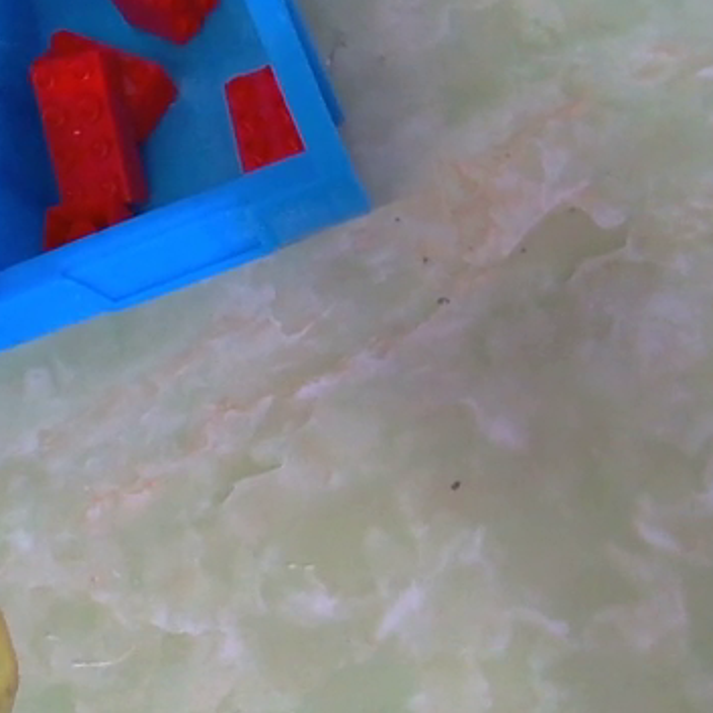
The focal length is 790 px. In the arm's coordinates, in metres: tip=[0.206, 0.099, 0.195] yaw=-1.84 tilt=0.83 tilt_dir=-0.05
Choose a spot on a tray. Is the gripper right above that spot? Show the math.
Tray: at (161, 233)
Spot straight below the gripper: (535, 629)
Gap right in the image ≈ -0.117 m
Gap up in the image ≈ 0.135 m
Image right, in the arm's axes = (cos(yaw), sin(yaw)) = (cos(-1.84), sin(-1.84)) = (-0.266, -0.964)
Image up, in the arm's axes = (-sin(yaw), cos(yaw)) = (0.964, -0.266)
Move = gap right × image right + gap up × image up = -0.117 × (-0.266, -0.964) + 0.135 × (0.964, -0.266) = (0.161, 0.077) m
Target = tip + move = (0.206, 0.099) + (0.161, 0.077) = (0.367, 0.176) m
Length of the move = √(0.161² + 0.077²) = 0.178 m
Lined up (within 0.02 m)? 0.178 ≥ 0.02, so no
